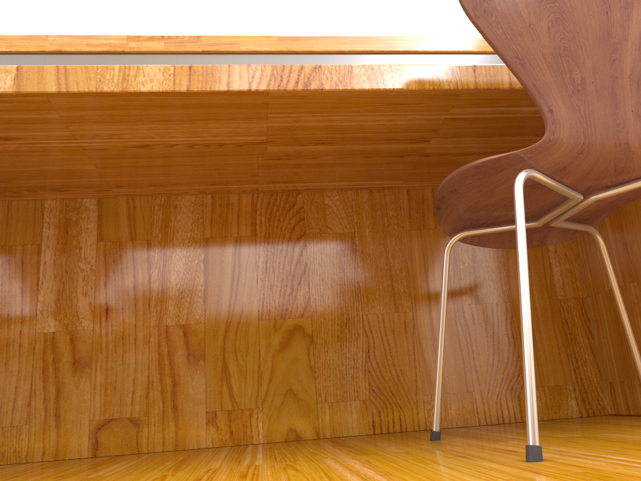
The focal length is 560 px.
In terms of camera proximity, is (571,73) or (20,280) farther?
(20,280)

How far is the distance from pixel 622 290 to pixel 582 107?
0.59 metres

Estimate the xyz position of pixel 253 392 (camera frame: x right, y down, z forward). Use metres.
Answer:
(-0.14, 0.32, 1.19)

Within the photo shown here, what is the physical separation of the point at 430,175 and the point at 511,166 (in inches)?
20.1

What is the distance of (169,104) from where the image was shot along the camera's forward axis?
2.96 feet

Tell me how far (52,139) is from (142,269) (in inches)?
14.0

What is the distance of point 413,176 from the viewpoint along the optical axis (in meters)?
1.28

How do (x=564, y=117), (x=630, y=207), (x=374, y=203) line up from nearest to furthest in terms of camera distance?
(x=564, y=117), (x=630, y=207), (x=374, y=203)

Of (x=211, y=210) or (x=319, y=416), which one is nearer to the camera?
(x=319, y=416)

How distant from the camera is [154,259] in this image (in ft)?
4.08

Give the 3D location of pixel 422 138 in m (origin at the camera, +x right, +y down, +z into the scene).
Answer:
(0.20, -0.20, 1.09)

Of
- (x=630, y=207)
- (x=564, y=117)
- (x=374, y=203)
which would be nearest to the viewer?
(x=564, y=117)

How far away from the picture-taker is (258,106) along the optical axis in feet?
3.05

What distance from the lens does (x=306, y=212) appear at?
1.31m

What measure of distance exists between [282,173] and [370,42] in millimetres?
539

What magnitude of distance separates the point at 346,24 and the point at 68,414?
4.30 m

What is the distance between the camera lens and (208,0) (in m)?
4.56

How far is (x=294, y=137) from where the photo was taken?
1.05 meters

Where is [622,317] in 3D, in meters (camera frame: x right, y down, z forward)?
(0.55, 0.14, 1.01)

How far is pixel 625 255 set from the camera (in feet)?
3.85

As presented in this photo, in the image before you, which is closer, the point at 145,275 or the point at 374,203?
the point at 145,275

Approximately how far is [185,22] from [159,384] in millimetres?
4361

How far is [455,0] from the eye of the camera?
4.43 meters
